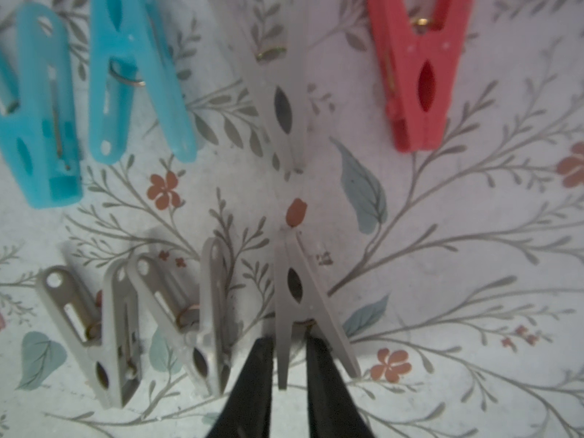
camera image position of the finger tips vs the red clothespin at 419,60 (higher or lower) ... Lower.
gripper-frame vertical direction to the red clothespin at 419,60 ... Up.
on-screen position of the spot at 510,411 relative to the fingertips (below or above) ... Below.
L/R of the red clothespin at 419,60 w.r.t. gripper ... Right.
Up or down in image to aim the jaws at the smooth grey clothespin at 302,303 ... Up.
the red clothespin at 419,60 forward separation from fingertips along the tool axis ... 0.5 inches.
